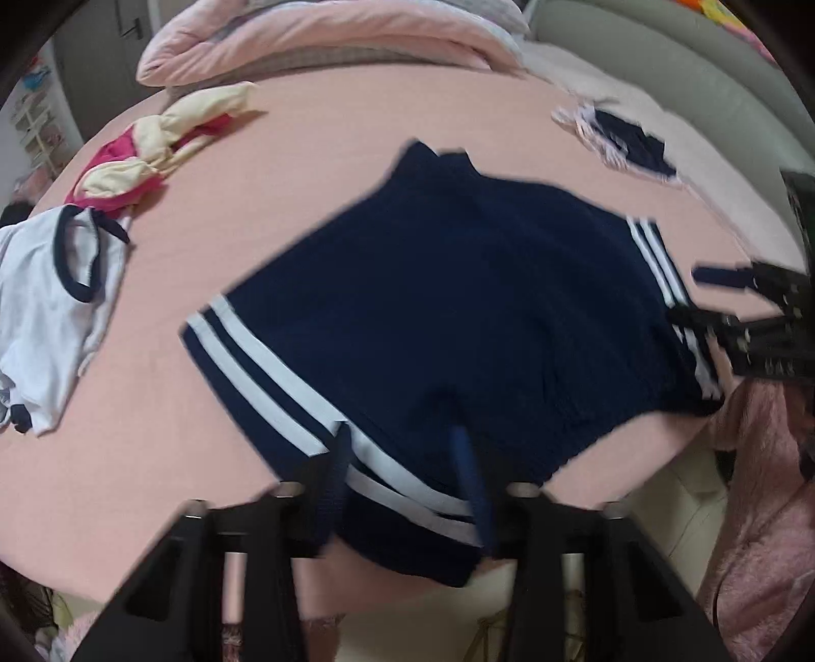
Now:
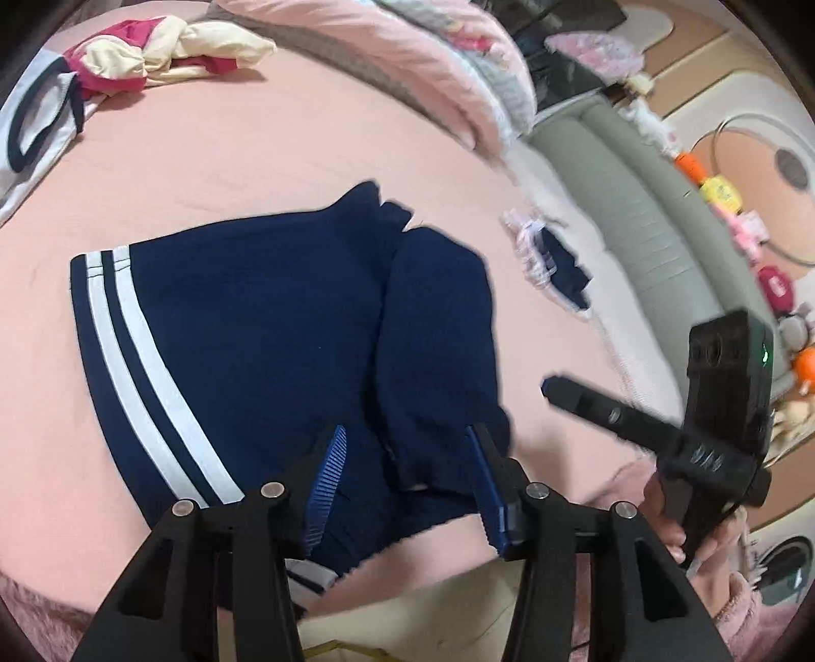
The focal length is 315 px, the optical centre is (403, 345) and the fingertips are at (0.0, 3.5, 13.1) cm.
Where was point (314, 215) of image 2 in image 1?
[381, 192]
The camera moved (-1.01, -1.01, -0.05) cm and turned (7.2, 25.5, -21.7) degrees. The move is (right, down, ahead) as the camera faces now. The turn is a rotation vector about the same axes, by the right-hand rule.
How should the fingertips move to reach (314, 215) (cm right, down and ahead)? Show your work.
Match in image 1: (381, 192)
Lens distortion: too large to triangulate
Depth ~ 22.7 cm
Right of the camera ~ -7.1 cm
Down from the camera ~ -10.3 cm
Offset = (right, down, depth) - fingertips = (-7.1, -10.3, 22.7) - (0.0, 3.5, 13.1) = (-7.1, -13.8, 9.6) cm
Between the fingers? no
